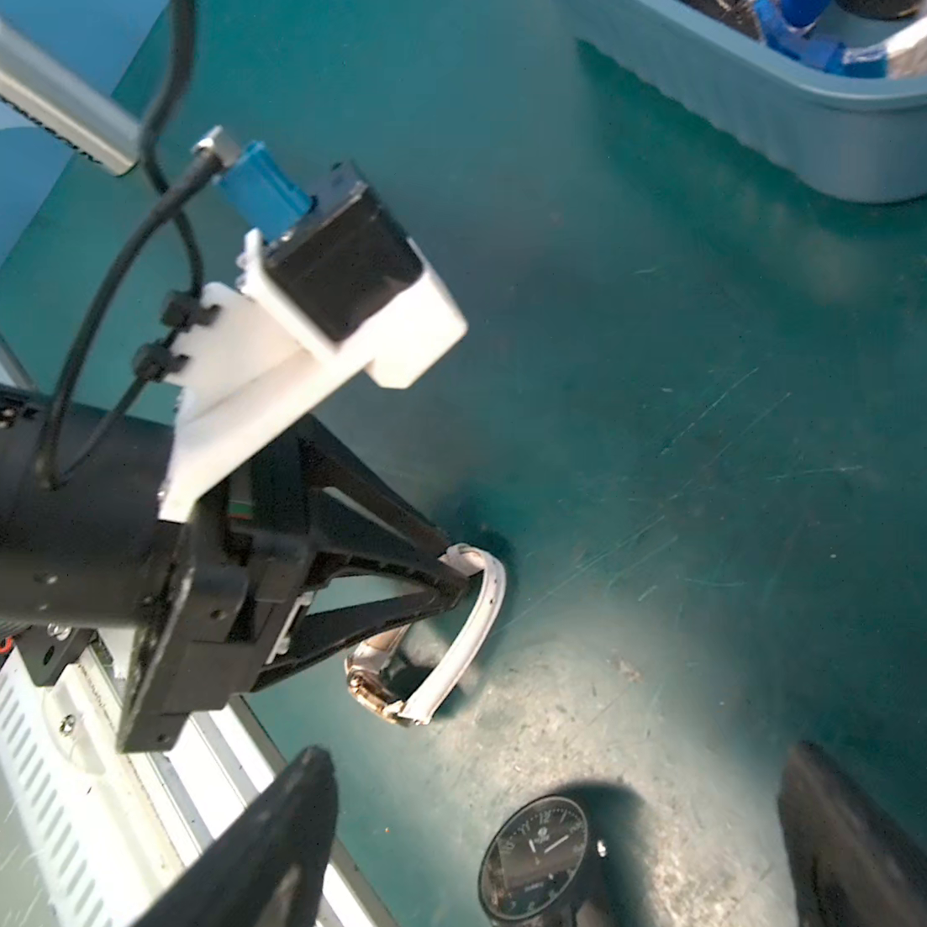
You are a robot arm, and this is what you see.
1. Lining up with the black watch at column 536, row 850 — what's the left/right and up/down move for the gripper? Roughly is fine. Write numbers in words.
left: one centimetre and down: nine centimetres
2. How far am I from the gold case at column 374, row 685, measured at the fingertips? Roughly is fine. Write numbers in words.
fifteen centimetres
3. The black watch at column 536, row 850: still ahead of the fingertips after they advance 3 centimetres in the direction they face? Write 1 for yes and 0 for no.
1
